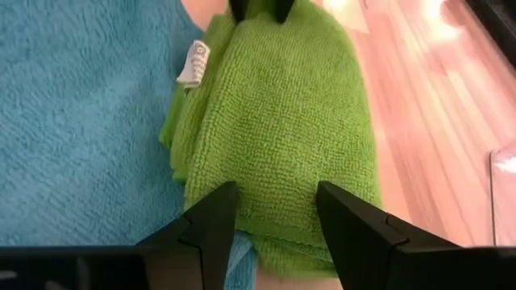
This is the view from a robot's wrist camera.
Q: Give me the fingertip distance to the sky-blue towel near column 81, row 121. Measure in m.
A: 0.087 m
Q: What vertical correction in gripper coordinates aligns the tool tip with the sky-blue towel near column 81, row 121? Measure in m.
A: up: 0.028 m
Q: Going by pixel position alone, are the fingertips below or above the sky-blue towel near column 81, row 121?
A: below
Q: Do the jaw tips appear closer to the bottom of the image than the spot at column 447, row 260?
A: no
